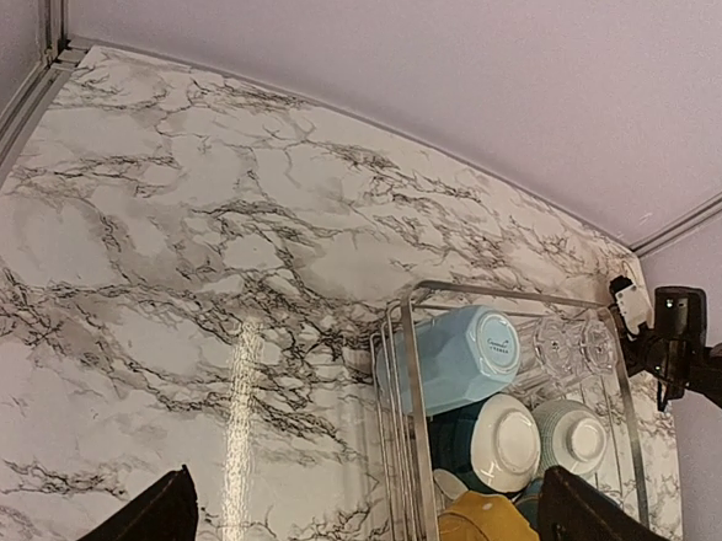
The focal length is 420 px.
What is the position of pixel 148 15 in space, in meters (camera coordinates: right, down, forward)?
(-0.263, -0.318, 0.402)

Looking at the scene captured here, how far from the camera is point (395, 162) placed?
0.539 meters

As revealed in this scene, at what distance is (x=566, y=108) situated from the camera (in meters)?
0.530

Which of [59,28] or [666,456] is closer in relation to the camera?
[59,28]

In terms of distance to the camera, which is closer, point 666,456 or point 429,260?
point 429,260

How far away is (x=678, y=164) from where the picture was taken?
598mm

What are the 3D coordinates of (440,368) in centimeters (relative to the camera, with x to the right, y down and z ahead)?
(5.8, 7.1, 29.3)

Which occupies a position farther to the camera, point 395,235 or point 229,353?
point 395,235

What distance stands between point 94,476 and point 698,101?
0.879m

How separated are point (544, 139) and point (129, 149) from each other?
22.62 inches

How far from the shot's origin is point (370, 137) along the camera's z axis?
0.539 m

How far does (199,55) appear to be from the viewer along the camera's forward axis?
18.27 inches

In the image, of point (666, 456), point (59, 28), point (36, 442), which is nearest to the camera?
point (36, 442)

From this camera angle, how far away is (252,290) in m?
0.372

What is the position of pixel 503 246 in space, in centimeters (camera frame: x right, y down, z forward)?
(20.5, -3.5, 57.4)

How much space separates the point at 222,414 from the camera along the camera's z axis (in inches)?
12.25

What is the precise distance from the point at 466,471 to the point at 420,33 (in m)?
0.475

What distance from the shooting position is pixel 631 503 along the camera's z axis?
1.599 feet

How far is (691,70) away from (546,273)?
0.398 metres

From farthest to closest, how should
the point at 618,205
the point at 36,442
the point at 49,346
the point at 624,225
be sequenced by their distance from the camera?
the point at 624,225 → the point at 618,205 → the point at 49,346 → the point at 36,442

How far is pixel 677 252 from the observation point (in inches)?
30.06

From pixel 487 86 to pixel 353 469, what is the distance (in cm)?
49.5

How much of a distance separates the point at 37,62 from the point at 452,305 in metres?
0.618
